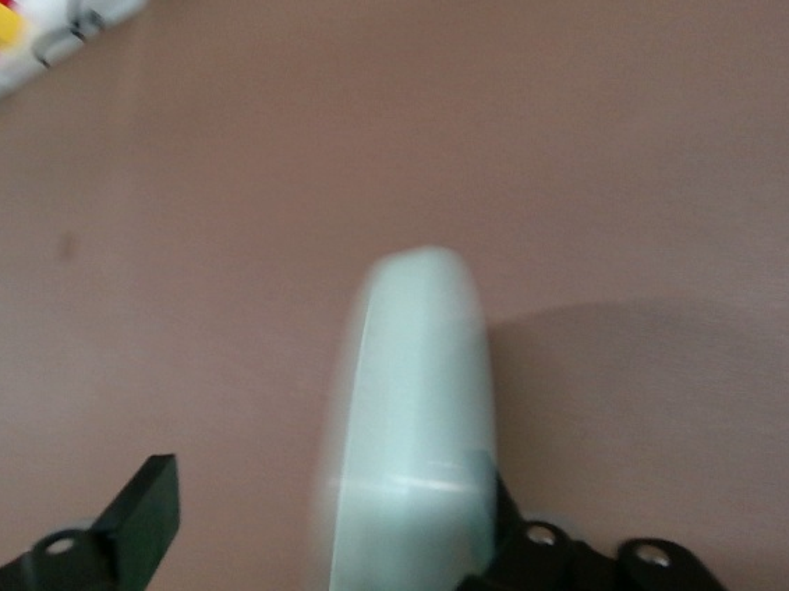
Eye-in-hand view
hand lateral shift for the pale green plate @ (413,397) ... 3.8 cm right
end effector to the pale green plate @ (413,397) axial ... 9.4 cm
